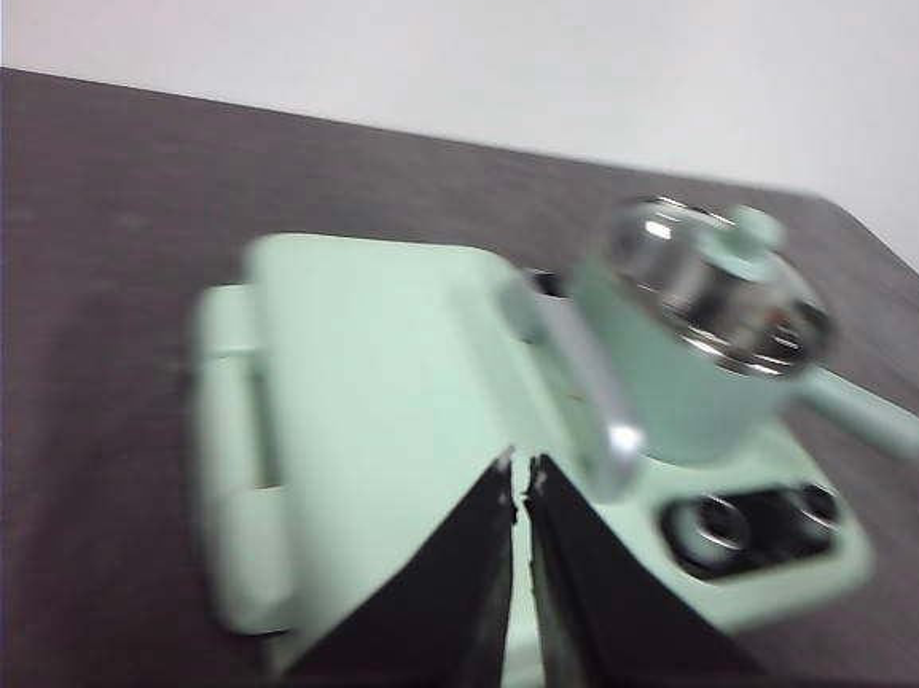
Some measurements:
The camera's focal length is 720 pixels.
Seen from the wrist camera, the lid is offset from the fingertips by 107mm to the right.
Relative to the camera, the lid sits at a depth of 422mm.
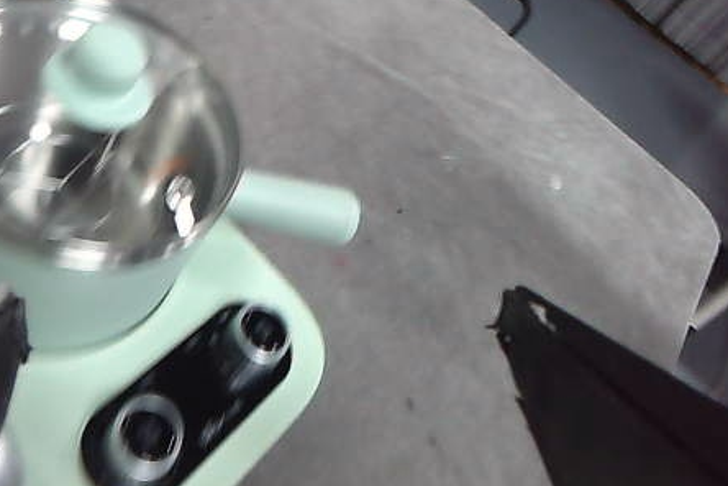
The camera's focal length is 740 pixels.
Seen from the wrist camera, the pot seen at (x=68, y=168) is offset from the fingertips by 89mm to the left.
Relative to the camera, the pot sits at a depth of 333mm.
